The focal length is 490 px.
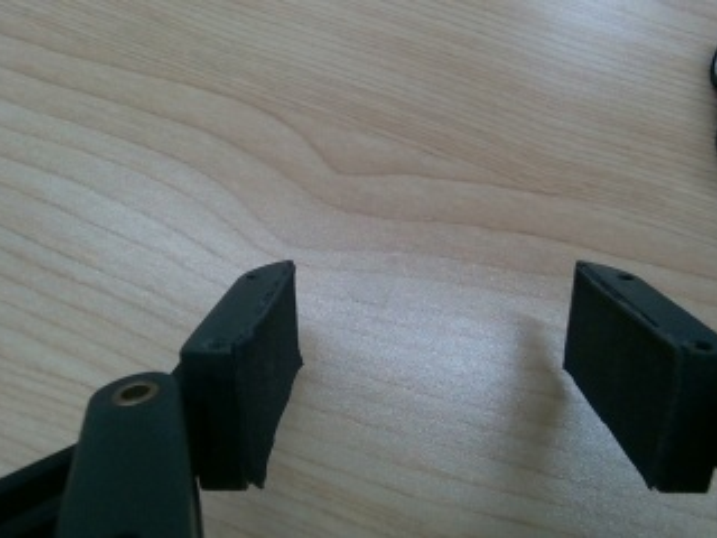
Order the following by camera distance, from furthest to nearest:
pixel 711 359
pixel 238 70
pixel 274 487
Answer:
1. pixel 238 70
2. pixel 274 487
3. pixel 711 359

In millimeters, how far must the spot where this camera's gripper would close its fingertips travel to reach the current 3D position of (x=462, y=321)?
10

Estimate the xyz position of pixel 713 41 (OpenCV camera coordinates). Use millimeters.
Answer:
(115, -74, 149)

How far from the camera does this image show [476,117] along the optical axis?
13.9 centimetres

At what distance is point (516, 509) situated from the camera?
0.098 m

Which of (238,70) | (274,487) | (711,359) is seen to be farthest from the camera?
(238,70)

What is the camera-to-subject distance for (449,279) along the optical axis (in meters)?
0.119

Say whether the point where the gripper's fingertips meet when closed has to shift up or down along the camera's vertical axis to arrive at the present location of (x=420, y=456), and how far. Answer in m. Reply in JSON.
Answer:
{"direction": "down", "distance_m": 0.031}

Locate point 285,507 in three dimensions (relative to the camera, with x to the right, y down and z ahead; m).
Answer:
(-0.015, 0.049, 0.100)

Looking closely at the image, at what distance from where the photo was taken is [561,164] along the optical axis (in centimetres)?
13.2

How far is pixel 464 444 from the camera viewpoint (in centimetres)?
10.3

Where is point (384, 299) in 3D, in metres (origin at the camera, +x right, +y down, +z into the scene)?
(0.006, 0.007, 0.118)

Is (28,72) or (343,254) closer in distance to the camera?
(343,254)

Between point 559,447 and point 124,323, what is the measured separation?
0.103 metres

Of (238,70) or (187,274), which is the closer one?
(187,274)

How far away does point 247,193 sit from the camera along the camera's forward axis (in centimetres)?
13.1

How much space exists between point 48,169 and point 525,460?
14.2cm

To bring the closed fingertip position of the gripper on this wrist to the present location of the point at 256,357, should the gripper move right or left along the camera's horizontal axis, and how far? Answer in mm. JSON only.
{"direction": "left", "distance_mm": 31}

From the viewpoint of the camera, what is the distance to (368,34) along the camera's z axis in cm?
15.4

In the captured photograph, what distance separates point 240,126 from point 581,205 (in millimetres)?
97

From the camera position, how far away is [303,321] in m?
0.116

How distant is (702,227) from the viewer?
0.122 m

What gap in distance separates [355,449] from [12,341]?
0.083 metres

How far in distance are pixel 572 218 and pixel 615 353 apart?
0.057 m

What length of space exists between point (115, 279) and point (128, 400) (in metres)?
0.066

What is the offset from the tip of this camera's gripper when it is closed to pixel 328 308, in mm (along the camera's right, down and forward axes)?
(-23, 1, 6)

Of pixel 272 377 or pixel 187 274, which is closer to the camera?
pixel 272 377
